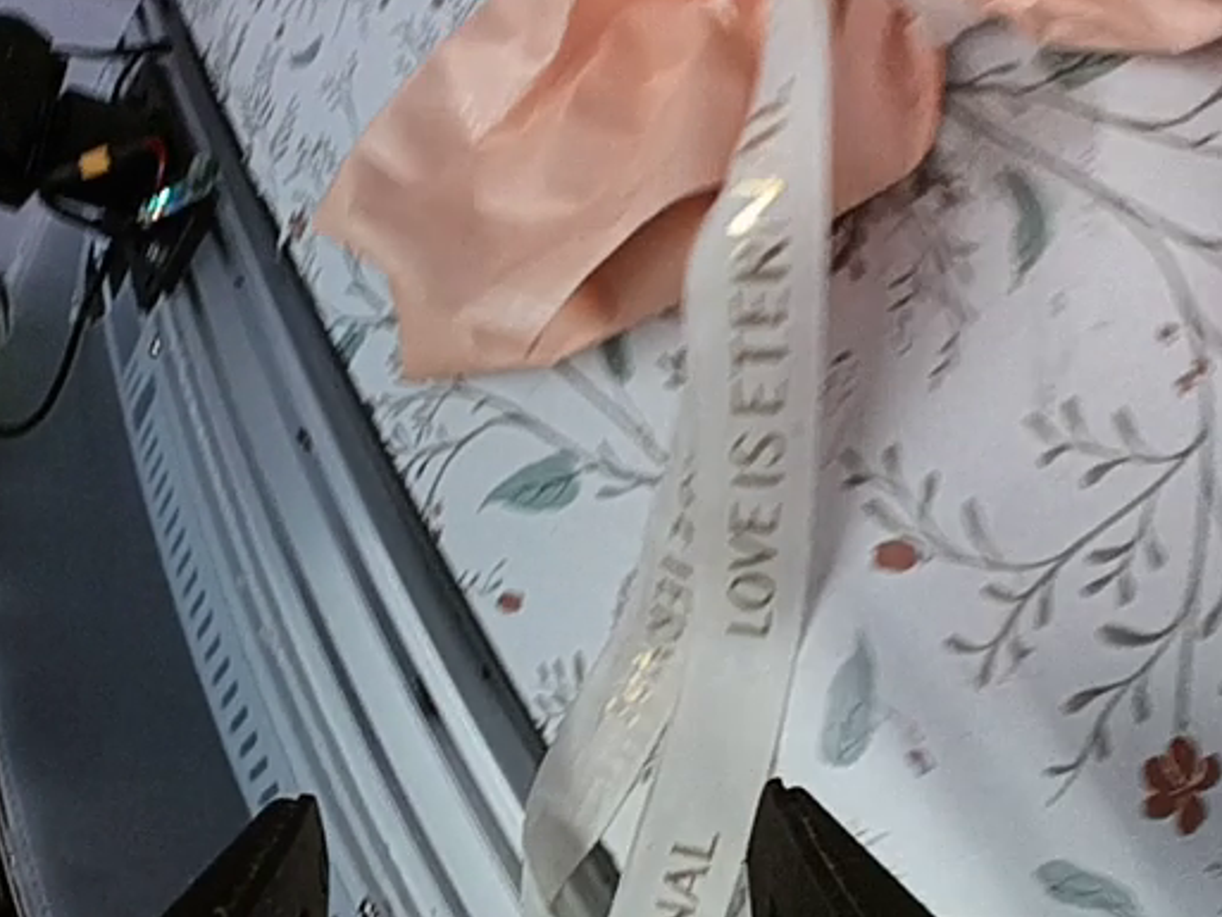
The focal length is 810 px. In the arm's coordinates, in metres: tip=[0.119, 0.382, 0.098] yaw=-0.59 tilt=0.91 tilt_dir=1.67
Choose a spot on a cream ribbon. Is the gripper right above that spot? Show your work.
Cream ribbon: at (689, 687)
Where the gripper would land: (800, 726)
Error right in the image: about -0.026 m
Error up in the image: about 0.009 m
Image right, in the arm's axes = (cos(yaw), sin(yaw)) = (cos(-0.59), sin(-0.59)) = (0.831, -0.556)
Image up, in the arm's axes = (-sin(yaw), cos(yaw)) = (0.556, 0.831)
Move = error right * image right + error up * image up = -0.026 * (0.831, -0.556) + 0.009 * (0.556, 0.831) = (-0.017, 0.022) m
New position = tip + move = (0.119, 0.382) + (-0.017, 0.022) = (0.102, 0.404) m
Distance to move = sqrt((-0.017)^2 + 0.022^2) = 0.028 m
Lined up (within 0.02 m)? 0.028 >= 0.02, so no
